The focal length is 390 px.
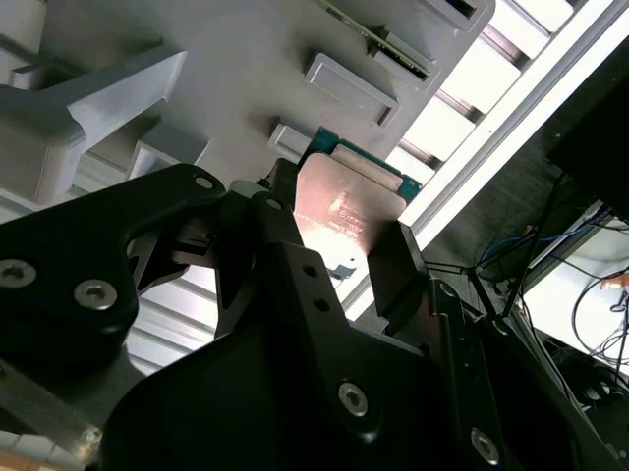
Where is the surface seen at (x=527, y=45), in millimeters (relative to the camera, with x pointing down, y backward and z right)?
(-113, -230, 128)

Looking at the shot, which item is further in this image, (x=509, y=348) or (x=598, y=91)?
(x=598, y=91)

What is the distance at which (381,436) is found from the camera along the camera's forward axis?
61 millimetres

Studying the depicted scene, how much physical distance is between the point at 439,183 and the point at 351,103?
0.092 meters

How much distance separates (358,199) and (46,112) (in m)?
0.105

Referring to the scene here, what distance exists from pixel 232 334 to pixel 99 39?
231 mm

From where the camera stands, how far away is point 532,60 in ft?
0.771

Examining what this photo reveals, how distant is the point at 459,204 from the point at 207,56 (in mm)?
200

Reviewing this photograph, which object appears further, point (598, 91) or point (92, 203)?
point (598, 91)

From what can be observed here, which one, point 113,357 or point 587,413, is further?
point 587,413

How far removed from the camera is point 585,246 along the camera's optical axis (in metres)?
1.158

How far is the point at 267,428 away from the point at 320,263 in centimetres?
3.9

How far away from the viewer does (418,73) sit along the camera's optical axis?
0.707 ft

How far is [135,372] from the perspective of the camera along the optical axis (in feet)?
0.218

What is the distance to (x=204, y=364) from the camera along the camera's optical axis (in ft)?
0.214

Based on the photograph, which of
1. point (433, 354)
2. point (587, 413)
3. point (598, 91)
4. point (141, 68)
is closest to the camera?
point (433, 354)

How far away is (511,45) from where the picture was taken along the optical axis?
0.760ft

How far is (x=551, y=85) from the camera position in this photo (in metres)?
0.243

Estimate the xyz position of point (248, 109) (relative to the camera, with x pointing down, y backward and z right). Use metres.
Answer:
(-0.079, -0.247, -0.041)

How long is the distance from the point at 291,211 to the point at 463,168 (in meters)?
0.202

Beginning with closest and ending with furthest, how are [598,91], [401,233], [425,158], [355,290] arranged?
1. [401,233]
2. [425,158]
3. [355,290]
4. [598,91]

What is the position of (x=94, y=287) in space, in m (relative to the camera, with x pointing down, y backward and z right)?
(0.009, -0.065, -0.037)

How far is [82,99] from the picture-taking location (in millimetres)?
136
